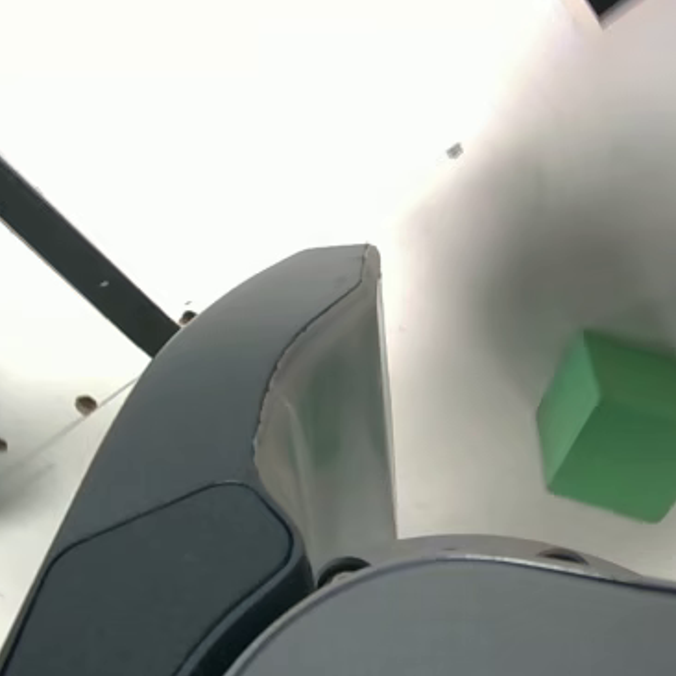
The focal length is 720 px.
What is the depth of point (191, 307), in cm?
25.6
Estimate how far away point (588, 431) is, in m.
0.216
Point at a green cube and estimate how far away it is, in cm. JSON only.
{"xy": [625, 427], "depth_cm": 21.4}
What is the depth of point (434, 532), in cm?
29.9
